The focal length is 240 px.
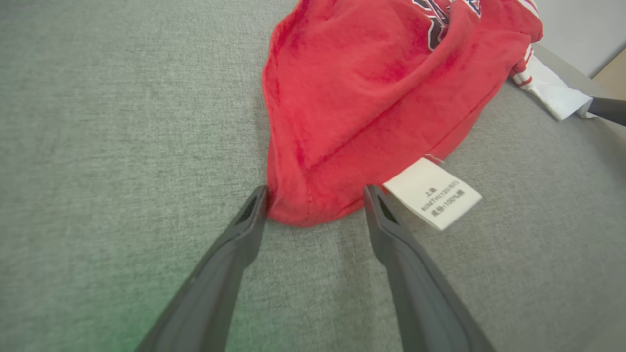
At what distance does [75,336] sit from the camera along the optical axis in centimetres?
6.1

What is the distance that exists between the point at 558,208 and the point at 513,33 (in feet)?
0.518

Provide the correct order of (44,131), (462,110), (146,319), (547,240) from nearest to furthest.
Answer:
(146,319) < (44,131) < (547,240) < (462,110)

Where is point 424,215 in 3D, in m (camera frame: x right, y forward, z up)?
(0.043, 0.091, -0.018)

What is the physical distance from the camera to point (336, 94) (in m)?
0.127

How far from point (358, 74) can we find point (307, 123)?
4.5 cm

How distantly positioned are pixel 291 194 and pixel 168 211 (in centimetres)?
4.4

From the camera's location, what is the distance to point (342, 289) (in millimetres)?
84

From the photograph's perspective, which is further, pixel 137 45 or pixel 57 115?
pixel 137 45

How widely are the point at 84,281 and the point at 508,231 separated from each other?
0.174 m

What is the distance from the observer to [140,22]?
0.449 ft

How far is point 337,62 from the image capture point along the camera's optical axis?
139 mm

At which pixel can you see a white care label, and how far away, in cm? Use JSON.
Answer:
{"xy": [433, 192], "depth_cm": 9.7}

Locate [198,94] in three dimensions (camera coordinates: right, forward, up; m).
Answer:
(-0.054, 0.114, 0.036)

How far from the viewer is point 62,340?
0.060 m

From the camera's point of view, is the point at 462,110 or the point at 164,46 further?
the point at 462,110

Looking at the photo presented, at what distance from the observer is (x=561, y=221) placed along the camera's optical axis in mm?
130

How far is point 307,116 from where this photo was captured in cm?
12.2
